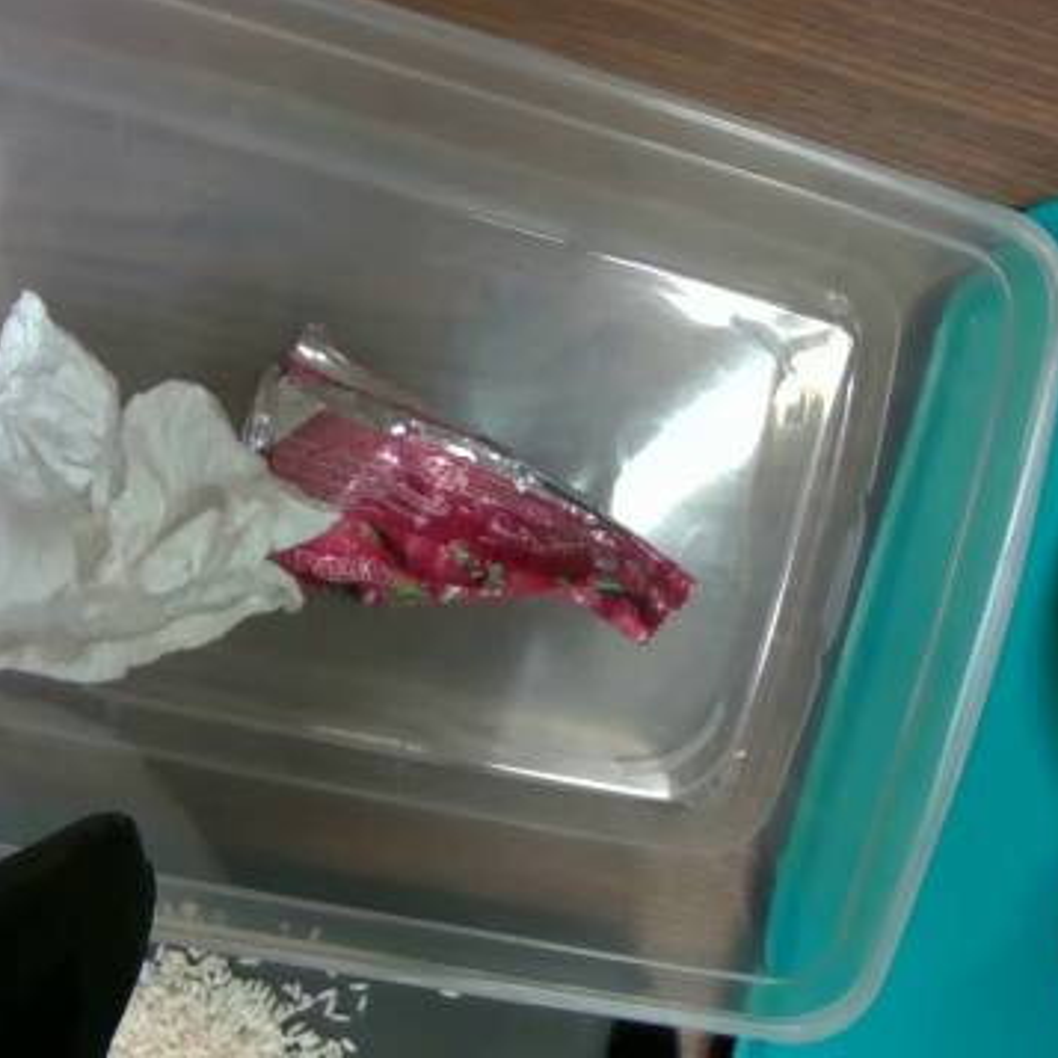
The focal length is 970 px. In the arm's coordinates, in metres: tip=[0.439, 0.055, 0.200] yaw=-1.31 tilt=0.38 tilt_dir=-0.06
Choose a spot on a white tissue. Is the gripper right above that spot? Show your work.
White tissue: at (146, 514)
Spot straight below the gripper: (530, 592)
Offset right in the picture ≈ -0.096 m
Offset up in the picture ≈ 0.023 m
Picture right, in the arm's axes = (cos(yaw), sin(yaw)) = (cos(-1.31), sin(-1.31)) = (0.258, -0.966)
Picture up, in the arm's axes = (-sin(yaw), cos(yaw)) = (0.966, 0.258)
Move = offset right × picture right + offset up × picture up = -0.096 × (0.258, -0.966) + 0.023 × (0.966, 0.258) = (-0.003, 0.099) m
Goal = tip + move = (0.439, 0.055) + (-0.003, 0.099) = (0.436, 0.154) m
Distance to move = √((-0.003)² + 0.099²) = 0.099 m
Lined up (within 0.02 m)? 0.099 ≥ 0.02, so no
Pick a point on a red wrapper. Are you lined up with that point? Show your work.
Red wrapper: at (463, 529)
Spot straight below the gripper: (530, 592)
Offset right in the picture ≈ -0.018 m
Offset up in the picture ≈ 0.018 m
Picture right, in the arm's axes = (cos(yaw), sin(yaw)) = (cos(-1.31), sin(-1.31)) = (0.258, -0.966)
Picture up, in the arm's axes = (-sin(yaw), cos(yaw)) = (0.966, 0.258)
Move = offset right × picture right + offset up × picture up = -0.018 × (0.258, -0.966) + 0.018 × (0.966, 0.258) = (0.013, 0.022) m
Goal = tip + move = (0.439, 0.055) + (0.013, 0.022) = (0.452, 0.077) m
Distance to move = √(0.013² + 0.022²) = 0.026 m
Lined up (within 0.02 m)? 0.026 ≥ 0.02, so no
